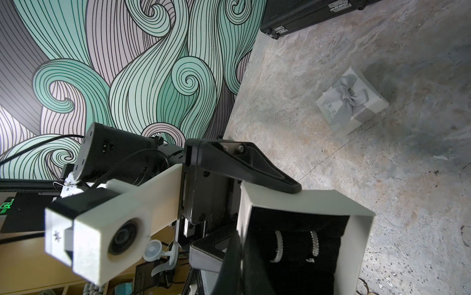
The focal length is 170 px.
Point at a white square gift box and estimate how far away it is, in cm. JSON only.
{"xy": [350, 101], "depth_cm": 24.2}
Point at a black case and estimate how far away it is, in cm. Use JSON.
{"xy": [288, 15], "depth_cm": 36.8}
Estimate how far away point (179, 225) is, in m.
0.16
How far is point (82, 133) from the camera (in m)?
0.59
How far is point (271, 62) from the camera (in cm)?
49.7
